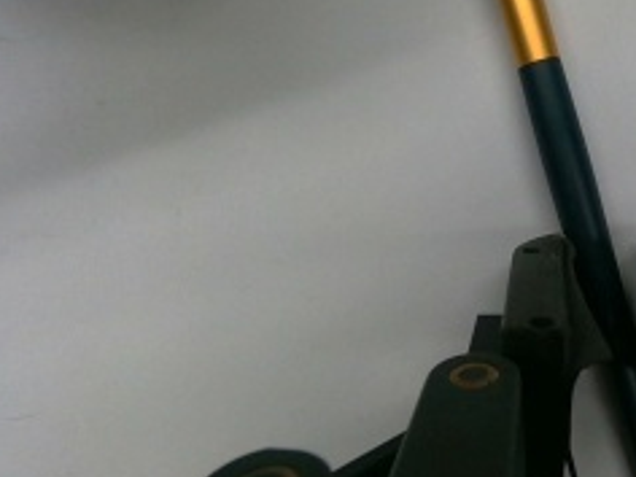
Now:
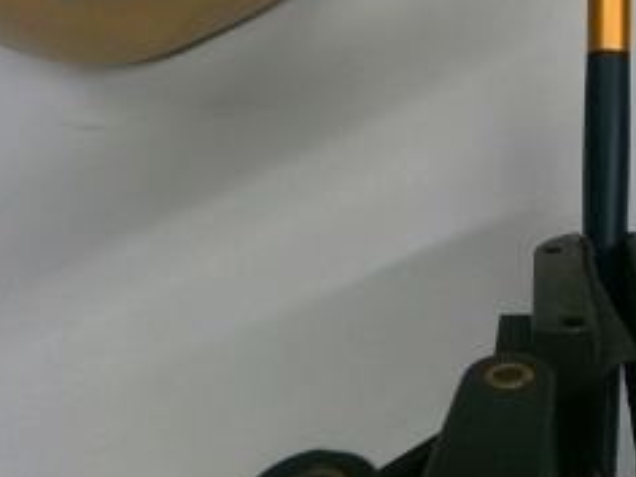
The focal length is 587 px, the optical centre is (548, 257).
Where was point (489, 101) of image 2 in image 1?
[500, 77]
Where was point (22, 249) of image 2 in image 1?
out of view
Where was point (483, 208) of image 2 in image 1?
[474, 217]
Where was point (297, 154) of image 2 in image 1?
[250, 115]
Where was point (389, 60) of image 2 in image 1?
[376, 3]
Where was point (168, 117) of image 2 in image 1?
[87, 41]
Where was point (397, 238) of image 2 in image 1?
[365, 238]
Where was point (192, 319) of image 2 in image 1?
[119, 298]
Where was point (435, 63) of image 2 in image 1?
[436, 15]
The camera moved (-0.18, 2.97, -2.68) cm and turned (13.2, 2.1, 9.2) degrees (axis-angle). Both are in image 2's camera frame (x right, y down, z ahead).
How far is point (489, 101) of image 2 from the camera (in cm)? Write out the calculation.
Match in image 1: (500, 77)
Lens distortion: small
With the camera's turn undone = (500, 77) rotated by (-13.2, -2.1, -9.2) degrees = (464, 228)
Disparity in y = 228 - 101 = 127 px
Pixels from centre = 228 - 257 = -29 px
Depth = (focal length * move down - pixels from centre * move ahead) / disparity = (587 * 2.97 - (-29) * (-2.68)) / 127 = (1743.39 - 77.72) / 127 = 1665.67 / 127 = 13.1 cm
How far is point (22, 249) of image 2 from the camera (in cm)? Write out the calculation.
Match in image 1: out of view, so can't triangulate
Depth: about 12.0 cm
